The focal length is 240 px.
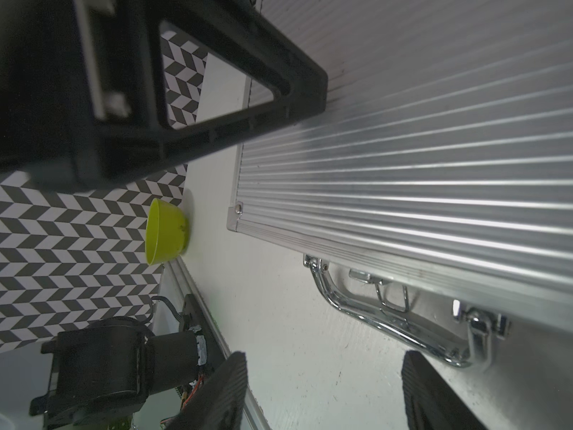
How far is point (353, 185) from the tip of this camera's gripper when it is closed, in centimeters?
6.7

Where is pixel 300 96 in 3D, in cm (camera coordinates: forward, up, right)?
(10.2, 4.6, 0.6)

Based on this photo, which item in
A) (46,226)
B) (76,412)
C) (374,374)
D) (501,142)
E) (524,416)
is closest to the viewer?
(501,142)

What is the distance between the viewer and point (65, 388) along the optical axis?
23.1 centimetres

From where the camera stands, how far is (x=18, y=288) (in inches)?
18.39

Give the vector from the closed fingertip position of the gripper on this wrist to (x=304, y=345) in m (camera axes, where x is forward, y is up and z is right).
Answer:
(0.098, -0.045, 0.005)

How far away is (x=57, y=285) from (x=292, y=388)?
54.2cm

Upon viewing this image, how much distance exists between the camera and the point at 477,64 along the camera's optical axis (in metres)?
0.070

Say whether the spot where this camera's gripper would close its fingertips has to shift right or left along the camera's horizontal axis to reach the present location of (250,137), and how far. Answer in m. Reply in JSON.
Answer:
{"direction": "left", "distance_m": 0.025}

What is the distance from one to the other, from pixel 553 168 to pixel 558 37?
0.032m

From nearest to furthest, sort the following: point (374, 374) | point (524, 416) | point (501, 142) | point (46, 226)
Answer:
point (501, 142), point (524, 416), point (374, 374), point (46, 226)

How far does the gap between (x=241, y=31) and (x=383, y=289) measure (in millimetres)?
138

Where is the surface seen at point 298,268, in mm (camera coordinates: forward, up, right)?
(205, -43, 11)

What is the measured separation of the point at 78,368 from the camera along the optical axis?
24.2 cm

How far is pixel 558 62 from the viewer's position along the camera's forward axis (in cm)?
5.6

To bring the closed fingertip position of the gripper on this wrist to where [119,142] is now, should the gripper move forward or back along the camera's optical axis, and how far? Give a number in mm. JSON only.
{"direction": "back", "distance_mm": 25}

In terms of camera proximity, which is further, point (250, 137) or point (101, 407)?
point (101, 407)

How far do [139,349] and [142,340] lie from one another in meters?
0.011

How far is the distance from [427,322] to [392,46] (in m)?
0.122

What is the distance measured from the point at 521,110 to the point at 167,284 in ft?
1.859

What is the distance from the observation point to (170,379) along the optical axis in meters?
0.293

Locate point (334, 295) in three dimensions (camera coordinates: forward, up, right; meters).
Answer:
(0.166, -0.053, 0.034)

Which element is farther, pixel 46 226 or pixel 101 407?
pixel 46 226

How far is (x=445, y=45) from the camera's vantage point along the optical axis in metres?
0.077

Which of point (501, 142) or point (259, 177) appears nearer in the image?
point (501, 142)

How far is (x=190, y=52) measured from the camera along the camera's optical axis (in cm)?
48.2

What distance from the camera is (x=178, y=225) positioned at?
0.423m
